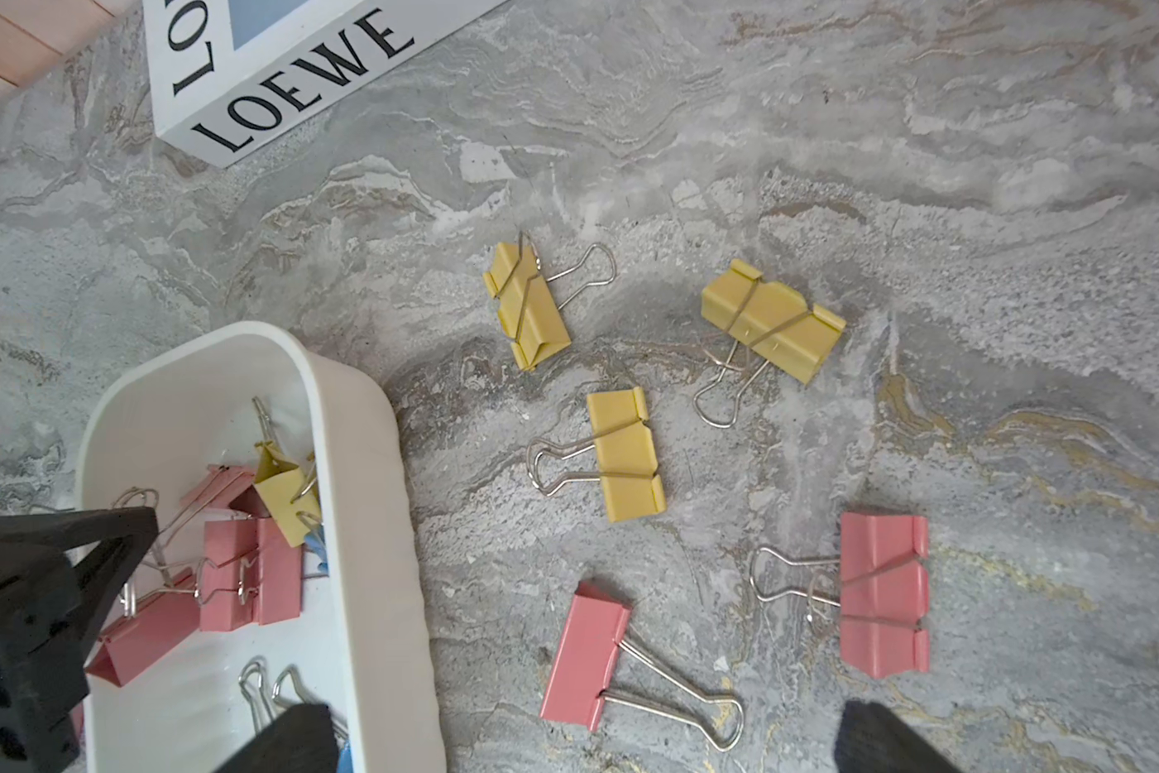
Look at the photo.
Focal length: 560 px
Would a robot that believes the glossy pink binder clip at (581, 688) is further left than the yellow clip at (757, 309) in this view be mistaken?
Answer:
no
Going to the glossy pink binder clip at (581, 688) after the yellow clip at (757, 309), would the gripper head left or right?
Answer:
left
